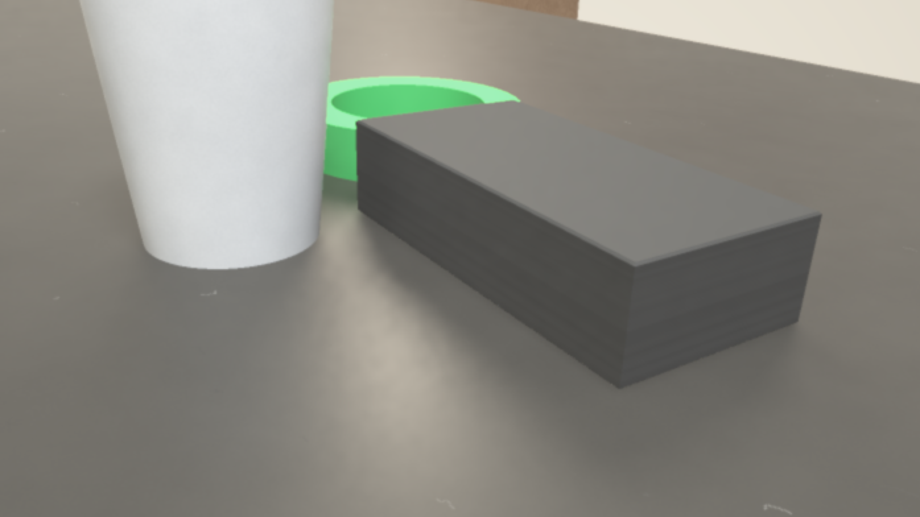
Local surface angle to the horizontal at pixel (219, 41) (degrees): 85 deg
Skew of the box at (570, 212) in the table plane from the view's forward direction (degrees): 34 deg
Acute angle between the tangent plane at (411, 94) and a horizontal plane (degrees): 90 deg
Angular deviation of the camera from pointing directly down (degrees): 66 deg
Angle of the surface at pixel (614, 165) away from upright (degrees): 90 deg
